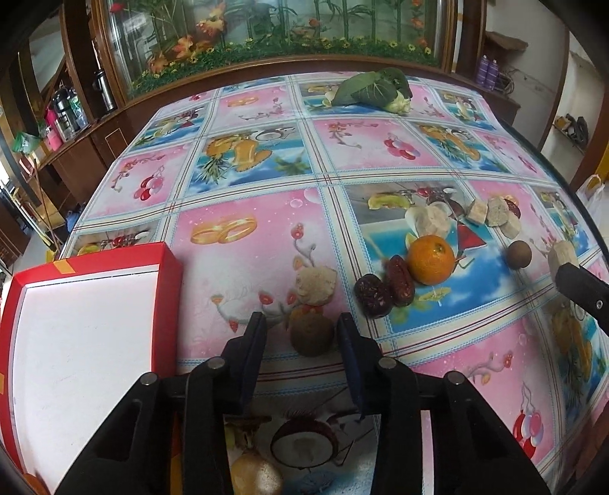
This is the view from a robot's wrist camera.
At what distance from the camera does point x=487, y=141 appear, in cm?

26.9 centimeters

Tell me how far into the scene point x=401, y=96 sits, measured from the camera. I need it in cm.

27.1 centimeters

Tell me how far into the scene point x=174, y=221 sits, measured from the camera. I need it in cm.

18.2 centimeters

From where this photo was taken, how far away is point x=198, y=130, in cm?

29.2 centimeters

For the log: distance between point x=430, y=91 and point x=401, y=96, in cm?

16.5 centimeters

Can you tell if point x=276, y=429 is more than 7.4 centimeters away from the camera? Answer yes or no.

Yes

